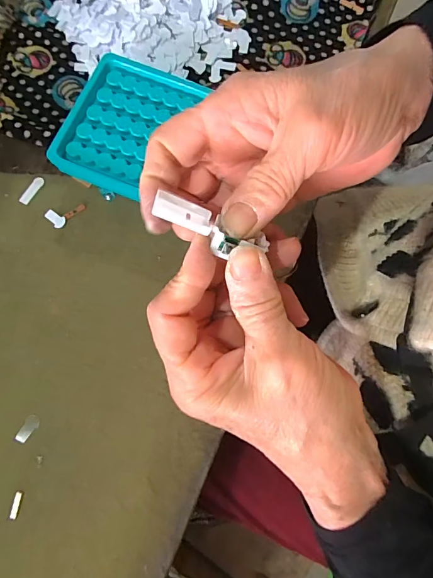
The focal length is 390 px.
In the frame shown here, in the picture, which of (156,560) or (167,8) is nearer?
(156,560)

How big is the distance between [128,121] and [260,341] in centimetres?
19.5

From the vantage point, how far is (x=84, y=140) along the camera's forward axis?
27.1cm

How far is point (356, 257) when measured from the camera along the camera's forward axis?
1.159 feet

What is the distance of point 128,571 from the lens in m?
0.23

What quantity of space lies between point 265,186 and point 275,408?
0.315 feet

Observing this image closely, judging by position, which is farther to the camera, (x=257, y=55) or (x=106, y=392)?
(x=257, y=55)

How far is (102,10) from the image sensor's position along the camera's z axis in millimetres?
307

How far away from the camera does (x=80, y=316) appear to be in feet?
0.84

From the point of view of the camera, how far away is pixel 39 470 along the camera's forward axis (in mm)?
243

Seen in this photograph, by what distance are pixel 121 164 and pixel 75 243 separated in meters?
0.07

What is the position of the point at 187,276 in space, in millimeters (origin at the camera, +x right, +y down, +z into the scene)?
(-13, -6, 169)

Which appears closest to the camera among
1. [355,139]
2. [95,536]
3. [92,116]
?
[355,139]

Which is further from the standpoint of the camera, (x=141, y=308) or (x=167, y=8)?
(x=167, y=8)

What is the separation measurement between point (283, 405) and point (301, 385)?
1.2 centimetres

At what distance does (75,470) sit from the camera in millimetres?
241

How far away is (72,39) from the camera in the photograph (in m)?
0.31

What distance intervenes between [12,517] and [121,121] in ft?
0.88

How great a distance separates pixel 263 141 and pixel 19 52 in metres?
0.26

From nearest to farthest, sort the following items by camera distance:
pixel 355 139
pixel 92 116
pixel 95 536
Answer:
pixel 355 139 → pixel 95 536 → pixel 92 116

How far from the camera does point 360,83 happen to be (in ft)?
0.52

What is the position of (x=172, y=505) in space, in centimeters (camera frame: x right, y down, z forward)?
(-2.7, 13.5, 24.0)

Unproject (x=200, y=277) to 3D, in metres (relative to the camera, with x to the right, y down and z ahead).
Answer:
(-0.007, -0.005, 0.170)
